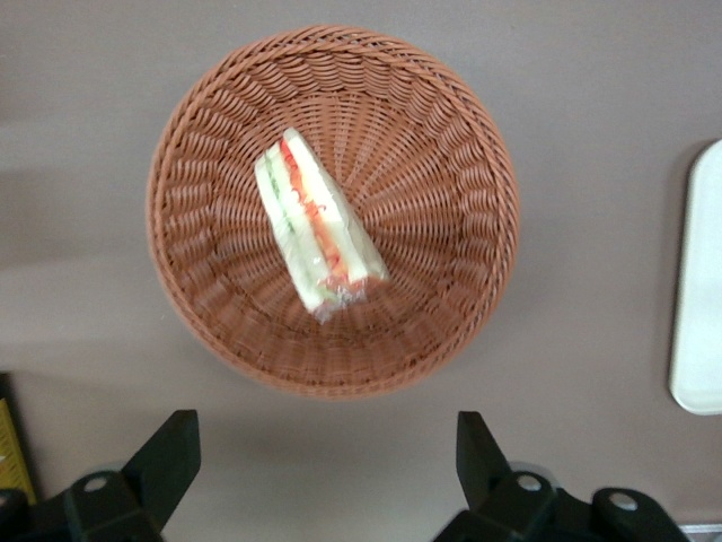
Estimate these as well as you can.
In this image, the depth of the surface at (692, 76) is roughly 35.8 centimeters.
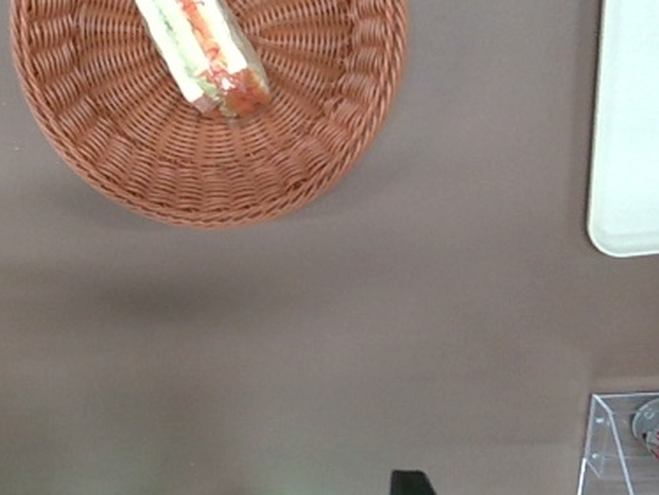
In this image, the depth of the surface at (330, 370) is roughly 66.9 centimeters.
